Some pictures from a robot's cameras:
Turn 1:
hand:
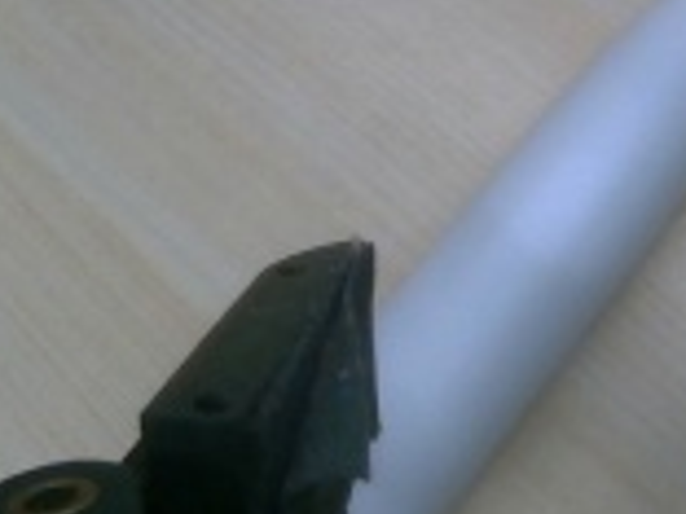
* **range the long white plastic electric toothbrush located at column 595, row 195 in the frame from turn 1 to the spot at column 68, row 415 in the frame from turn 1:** 3.6in.
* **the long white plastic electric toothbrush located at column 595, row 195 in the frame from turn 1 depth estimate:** 5.3in.
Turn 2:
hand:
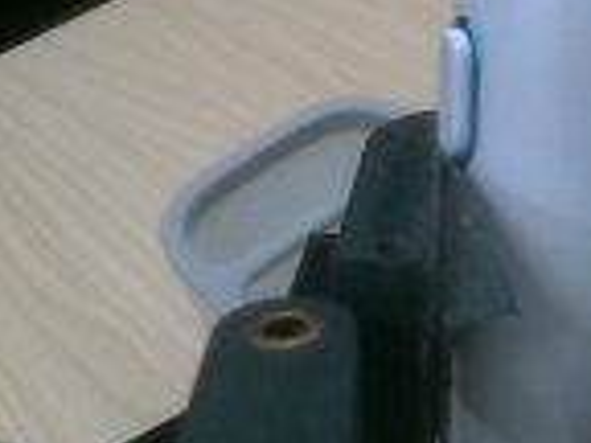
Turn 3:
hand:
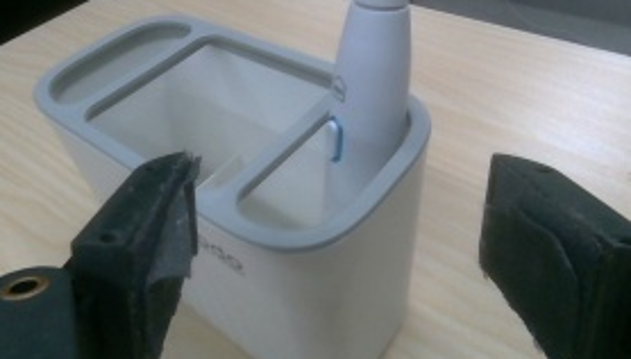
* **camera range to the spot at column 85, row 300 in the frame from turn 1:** 6.8in.
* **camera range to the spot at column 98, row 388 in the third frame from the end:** 6.6in.
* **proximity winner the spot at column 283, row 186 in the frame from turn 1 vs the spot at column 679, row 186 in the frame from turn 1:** The spot at column 679, row 186 in the frame from turn 1.
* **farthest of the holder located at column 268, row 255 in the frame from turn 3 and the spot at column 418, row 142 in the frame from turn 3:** The spot at column 418, row 142 in the frame from turn 3.
